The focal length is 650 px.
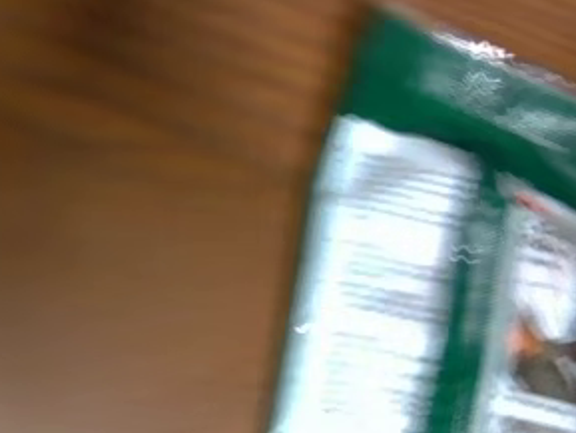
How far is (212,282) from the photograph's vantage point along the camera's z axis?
234mm

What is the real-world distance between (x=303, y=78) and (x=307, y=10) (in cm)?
2.7

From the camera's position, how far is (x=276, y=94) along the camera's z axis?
25.1 cm

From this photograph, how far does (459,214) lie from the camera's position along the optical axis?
0.878ft

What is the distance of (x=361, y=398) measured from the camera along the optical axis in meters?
0.25

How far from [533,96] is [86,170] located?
17.7cm

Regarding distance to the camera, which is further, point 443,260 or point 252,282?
point 443,260

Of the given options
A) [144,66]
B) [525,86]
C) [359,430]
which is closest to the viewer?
[144,66]

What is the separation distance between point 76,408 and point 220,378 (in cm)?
5.2

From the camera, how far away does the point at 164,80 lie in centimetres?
23.2

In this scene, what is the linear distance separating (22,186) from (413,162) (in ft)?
0.49

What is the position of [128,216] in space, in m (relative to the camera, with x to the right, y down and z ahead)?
(-0.056, 0.000, 0.223)

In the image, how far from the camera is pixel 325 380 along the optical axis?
24.5cm

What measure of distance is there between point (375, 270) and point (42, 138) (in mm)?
132

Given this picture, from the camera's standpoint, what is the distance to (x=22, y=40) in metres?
0.21

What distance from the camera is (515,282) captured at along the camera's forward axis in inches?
10.18

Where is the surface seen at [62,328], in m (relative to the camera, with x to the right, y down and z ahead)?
(-0.076, 0.038, 0.210)

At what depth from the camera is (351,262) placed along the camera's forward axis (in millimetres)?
253

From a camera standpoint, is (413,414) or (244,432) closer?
(244,432)

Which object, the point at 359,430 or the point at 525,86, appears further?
the point at 525,86

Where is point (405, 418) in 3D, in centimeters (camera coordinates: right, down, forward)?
(4.5, 7.8, 25.5)

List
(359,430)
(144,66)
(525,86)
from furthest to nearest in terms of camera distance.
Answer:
1. (525,86)
2. (359,430)
3. (144,66)

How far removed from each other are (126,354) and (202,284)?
0.121 feet
